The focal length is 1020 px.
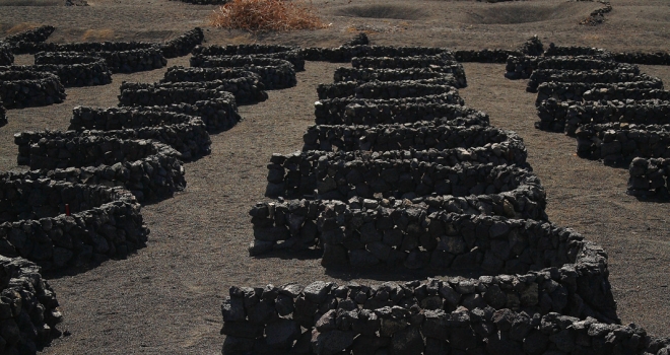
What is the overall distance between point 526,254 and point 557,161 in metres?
8.14

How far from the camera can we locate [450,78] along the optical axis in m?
27.2

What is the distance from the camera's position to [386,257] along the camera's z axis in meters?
13.2

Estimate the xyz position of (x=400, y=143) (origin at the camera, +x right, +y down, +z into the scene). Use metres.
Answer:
(1.25, -0.65, 19.58)

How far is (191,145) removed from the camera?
2120 cm

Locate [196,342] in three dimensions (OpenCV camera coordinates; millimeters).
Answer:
(-1447, 1723, 10703)

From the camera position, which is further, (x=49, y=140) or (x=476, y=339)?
(x=49, y=140)

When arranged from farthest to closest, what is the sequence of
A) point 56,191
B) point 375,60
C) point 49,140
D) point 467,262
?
point 375,60 > point 49,140 > point 56,191 > point 467,262

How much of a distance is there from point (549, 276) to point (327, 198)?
6.59m

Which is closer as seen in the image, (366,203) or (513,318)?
(513,318)

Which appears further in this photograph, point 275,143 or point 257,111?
point 257,111

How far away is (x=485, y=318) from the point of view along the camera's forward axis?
960 cm

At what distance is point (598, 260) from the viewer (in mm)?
11164

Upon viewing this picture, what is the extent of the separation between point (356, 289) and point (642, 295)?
3855mm

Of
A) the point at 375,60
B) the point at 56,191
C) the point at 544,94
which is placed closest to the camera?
the point at 56,191

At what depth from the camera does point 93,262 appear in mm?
13805

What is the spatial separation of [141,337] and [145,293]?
60.3 inches

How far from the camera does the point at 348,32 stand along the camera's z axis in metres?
41.9

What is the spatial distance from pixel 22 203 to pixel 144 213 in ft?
6.25

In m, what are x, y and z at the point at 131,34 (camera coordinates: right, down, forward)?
(-8.56, -6.00, 43.09)

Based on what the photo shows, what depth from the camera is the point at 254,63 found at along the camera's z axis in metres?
33.2

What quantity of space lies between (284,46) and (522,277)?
29246 millimetres

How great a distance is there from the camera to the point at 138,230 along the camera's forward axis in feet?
47.9
